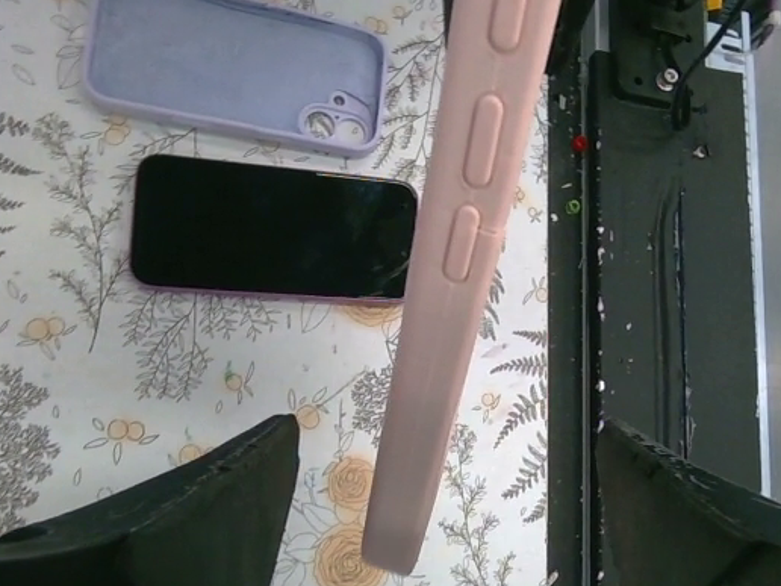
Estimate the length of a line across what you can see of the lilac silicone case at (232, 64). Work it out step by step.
True span: about 15.2 cm
Edge pixels: (89, 37), (382, 94)
Span in pixels = sqrt((382 - 89)^2 + (94 - 37)^2) = 298 px
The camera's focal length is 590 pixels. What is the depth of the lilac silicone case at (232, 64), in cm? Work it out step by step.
Distance = focal length * true span / span in pixels = 590 * 15.2 / 298 = 30.1 cm
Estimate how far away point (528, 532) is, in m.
0.343
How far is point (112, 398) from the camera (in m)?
0.288
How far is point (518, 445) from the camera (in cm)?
34.6
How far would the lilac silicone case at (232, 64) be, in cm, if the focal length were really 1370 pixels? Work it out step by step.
Distance = focal length * true span / span in pixels = 1370 * 15.2 / 298 = 69.9 cm
